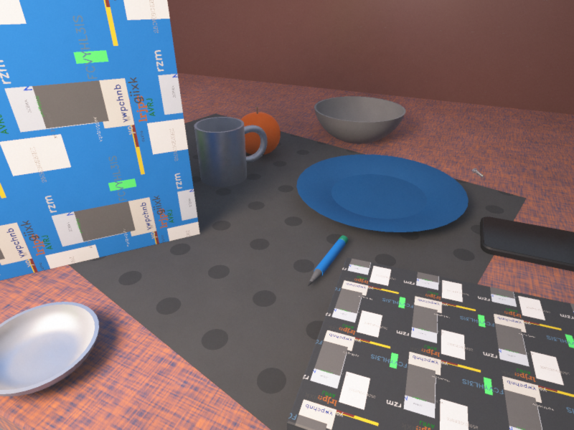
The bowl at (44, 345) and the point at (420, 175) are 47 cm apart.
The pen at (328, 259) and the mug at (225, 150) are 22 cm apart.
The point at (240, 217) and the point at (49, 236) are 20 cm apart.
